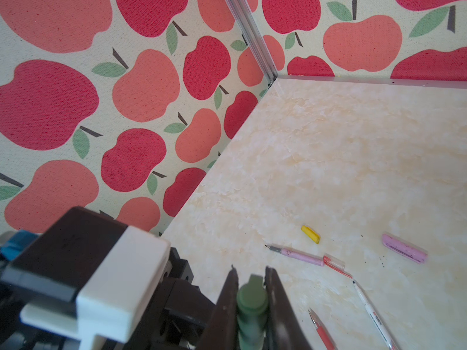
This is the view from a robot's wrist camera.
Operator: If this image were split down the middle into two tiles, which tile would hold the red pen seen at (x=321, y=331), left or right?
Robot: right
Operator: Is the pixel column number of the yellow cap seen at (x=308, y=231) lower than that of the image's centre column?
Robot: no
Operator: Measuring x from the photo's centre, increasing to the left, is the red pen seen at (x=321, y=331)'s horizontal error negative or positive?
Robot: negative
